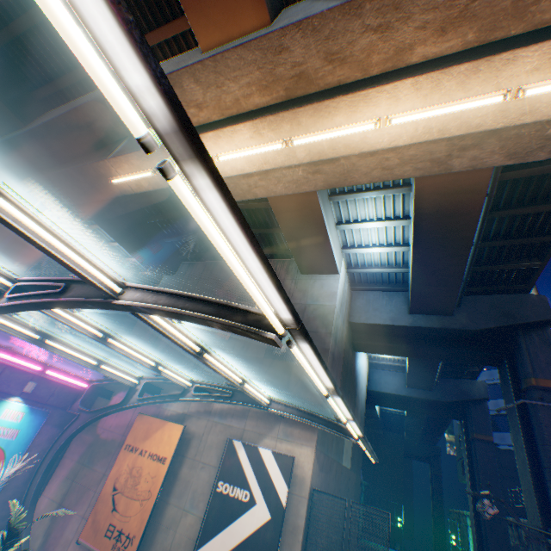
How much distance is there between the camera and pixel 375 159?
317 inches

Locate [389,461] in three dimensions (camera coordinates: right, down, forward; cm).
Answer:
(2008, 3266, 4850)

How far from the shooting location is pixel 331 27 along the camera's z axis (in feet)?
19.5

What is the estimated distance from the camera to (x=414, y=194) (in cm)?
957

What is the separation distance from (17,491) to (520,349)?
23484 mm

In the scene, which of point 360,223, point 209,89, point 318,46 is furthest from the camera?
point 360,223

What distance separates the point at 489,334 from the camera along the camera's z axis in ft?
47.0

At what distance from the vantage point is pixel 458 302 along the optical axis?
47.7 ft

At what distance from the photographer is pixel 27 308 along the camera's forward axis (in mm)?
5703

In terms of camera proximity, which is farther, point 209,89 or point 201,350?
point 209,89

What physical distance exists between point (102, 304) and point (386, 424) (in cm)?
5461

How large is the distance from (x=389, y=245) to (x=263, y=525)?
40.1 ft

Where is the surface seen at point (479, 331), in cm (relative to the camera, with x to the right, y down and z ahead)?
(1042, 288, 1409)

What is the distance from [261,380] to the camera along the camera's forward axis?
12.3m

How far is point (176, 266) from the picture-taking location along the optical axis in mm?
18969

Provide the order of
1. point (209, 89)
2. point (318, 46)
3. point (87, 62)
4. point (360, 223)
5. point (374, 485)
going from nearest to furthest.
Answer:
point (87, 62) → point (318, 46) → point (209, 89) → point (360, 223) → point (374, 485)

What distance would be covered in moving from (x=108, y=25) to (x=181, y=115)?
16.3 inches

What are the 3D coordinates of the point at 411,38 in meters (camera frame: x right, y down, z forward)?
(2.84, -4.97, 5.77)

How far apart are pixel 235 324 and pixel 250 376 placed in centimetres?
1000

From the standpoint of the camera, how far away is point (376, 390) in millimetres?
26203

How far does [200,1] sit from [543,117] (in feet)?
27.3

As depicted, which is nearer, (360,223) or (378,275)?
(360,223)
